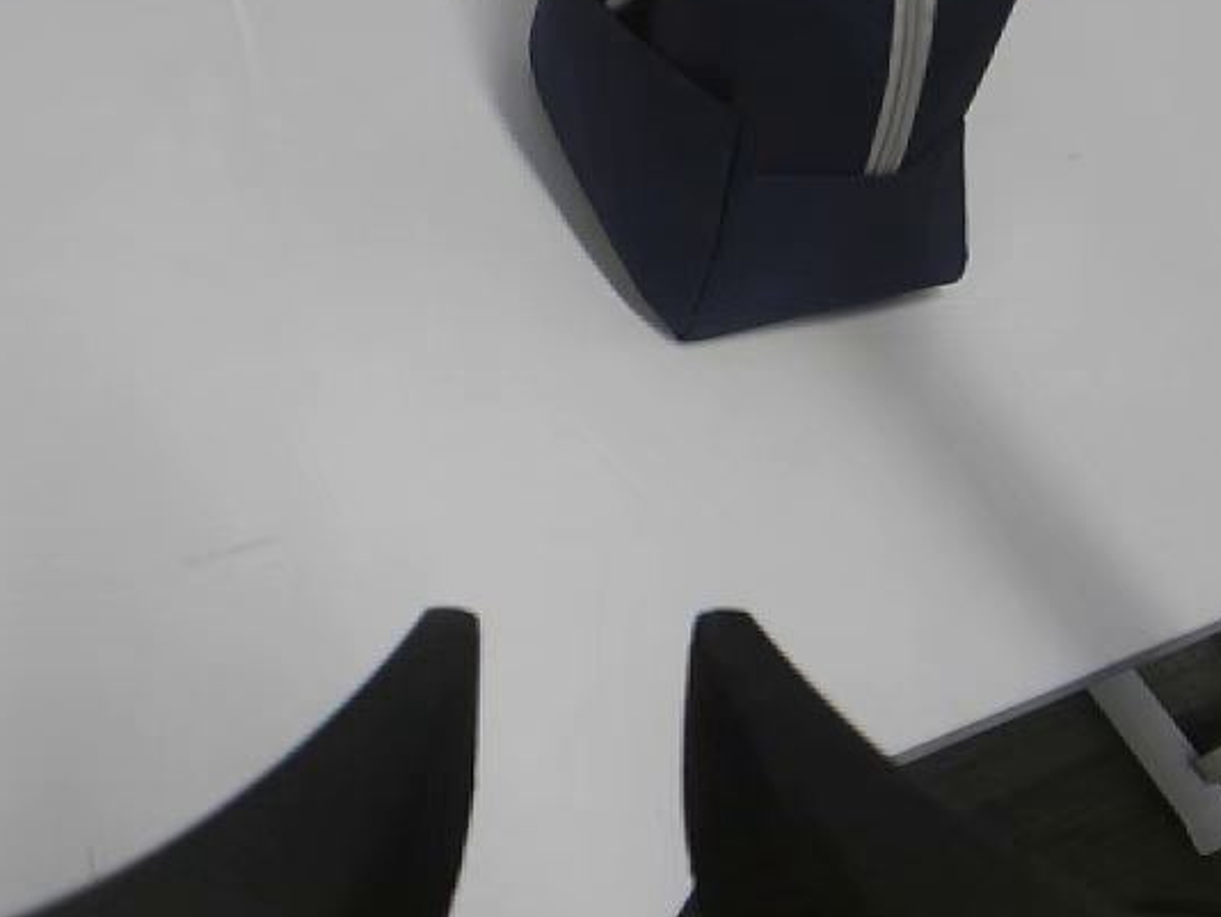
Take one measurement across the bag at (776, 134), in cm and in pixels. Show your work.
Actual span ≈ 19.2 cm
Edges: (556, 134), (963, 134)
Span in the image = 963 - 556 = 407 px
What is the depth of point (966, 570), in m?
0.432
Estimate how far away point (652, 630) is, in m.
0.409
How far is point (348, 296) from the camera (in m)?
0.508
